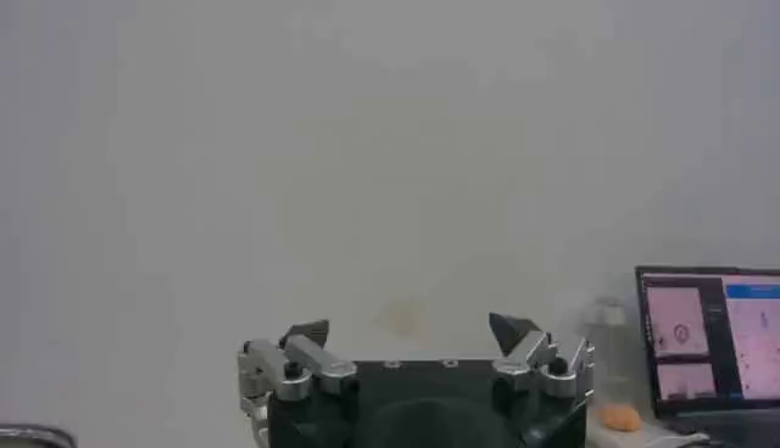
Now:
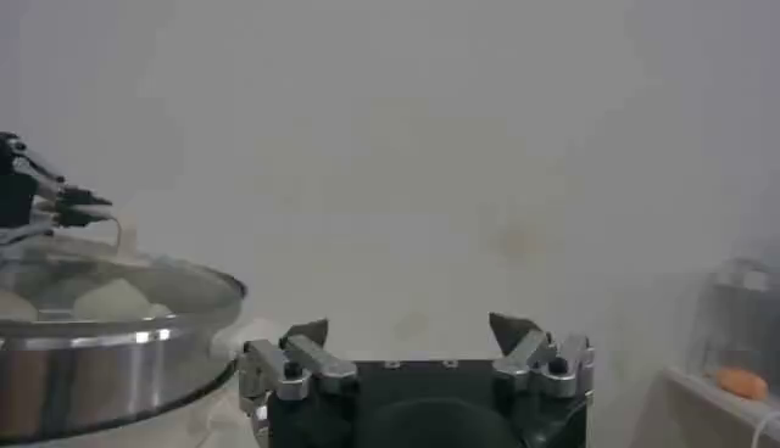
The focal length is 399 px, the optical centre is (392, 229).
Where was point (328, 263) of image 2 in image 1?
[211, 370]
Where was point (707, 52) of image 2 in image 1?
[538, 121]
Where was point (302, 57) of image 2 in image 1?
[161, 162]
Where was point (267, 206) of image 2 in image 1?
[137, 319]
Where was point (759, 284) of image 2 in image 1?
[619, 318]
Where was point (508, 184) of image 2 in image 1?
[386, 260]
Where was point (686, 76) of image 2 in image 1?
[526, 141]
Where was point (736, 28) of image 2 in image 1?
[556, 100]
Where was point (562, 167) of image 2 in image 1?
[433, 236]
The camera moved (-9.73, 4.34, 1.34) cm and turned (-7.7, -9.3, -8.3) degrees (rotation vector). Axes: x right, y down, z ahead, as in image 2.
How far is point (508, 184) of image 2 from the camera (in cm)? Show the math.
Match in image 1: (386, 260)
Lens distortion: small
Corrected for the turn = (386, 260) rotated by (7.7, 9.3, 8.3) degrees = (450, 210)
Disparity in x = 450 - 508 = -58 px
Pixels from centre = 450 - 392 = 58 px
Depth = (focal length × move right - pixels from centre × move ahead) / disparity = (399 × (-9.73) - 58 × 1.34) / (-58) = (-3882.27 - 77.72) / (-58) = -3959.99 / (-58) = 68.3 cm
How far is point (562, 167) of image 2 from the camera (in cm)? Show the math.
Match in image 1: (433, 236)
Lens distortion: small
Corrected for the turn = (433, 236) rotated by (7.7, 9.3, 8.3) degrees = (503, 193)
Disparity in x = 503 - 562 = -59 px
Pixels from centre = 503 - 392 = 111 px
Depth = (focal length × move right - pixels from centre × move ahead) / disparity = (399 × (-9.73) - 111 × 1.34) / (-59) = (-3882.27 - 148.74) / (-59) = -4031.01 / (-59) = 68.3 cm
